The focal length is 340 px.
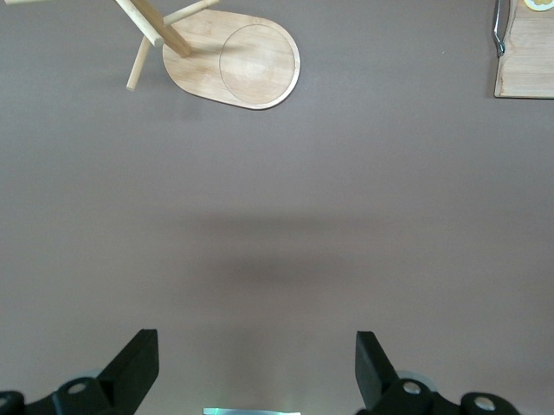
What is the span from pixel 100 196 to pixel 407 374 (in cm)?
65.9

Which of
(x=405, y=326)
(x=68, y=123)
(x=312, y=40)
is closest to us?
(x=312, y=40)

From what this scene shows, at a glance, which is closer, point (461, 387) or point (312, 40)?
point (312, 40)

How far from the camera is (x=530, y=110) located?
540mm

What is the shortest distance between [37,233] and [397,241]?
0.645 metres

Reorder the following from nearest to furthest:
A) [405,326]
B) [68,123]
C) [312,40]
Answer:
[312,40], [68,123], [405,326]

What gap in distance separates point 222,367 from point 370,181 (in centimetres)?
45.4

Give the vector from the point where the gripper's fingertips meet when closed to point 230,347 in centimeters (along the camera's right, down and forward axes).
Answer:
(-8.4, 20.1, 47.8)

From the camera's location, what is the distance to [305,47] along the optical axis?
1.729 feet

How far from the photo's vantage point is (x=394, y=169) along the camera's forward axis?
0.564 m

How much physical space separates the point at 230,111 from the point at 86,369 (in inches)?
22.70

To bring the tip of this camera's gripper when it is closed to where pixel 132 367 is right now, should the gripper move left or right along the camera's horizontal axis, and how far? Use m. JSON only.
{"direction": "left", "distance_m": 0.044}

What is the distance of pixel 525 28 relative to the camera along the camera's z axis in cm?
50.0

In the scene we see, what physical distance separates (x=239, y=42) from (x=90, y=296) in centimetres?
52.4

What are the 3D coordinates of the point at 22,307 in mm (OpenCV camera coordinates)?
(-488, 183, 632)

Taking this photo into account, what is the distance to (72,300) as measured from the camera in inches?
24.69

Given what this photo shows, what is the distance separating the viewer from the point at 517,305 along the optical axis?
0.612 m

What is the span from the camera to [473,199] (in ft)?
1.878

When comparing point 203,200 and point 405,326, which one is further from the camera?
point 405,326

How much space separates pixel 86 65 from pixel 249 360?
59.6 centimetres

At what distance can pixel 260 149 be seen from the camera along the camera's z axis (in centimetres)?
56.2

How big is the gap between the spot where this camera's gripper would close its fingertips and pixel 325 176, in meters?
0.432

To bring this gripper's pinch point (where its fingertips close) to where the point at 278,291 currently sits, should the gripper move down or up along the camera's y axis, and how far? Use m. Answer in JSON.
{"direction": "down", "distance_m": 0.085}

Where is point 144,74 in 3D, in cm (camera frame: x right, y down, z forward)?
(-22.0, -22.2, 54.0)

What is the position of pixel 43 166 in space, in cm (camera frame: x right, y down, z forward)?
(-40.7, -7.8, 57.4)

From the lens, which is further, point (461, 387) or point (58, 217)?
point (461, 387)

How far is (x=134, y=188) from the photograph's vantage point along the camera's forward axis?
57.9 centimetres
